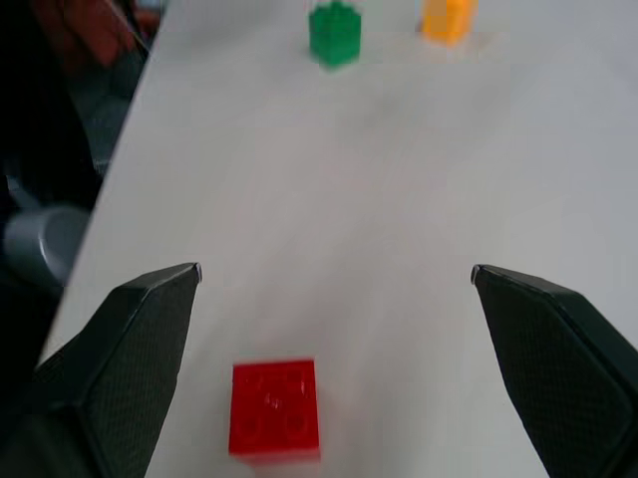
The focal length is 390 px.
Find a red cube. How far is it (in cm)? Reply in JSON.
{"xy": [274, 408], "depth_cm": 13.2}
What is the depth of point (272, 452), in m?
0.125
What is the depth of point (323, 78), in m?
0.330
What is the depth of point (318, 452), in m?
0.130
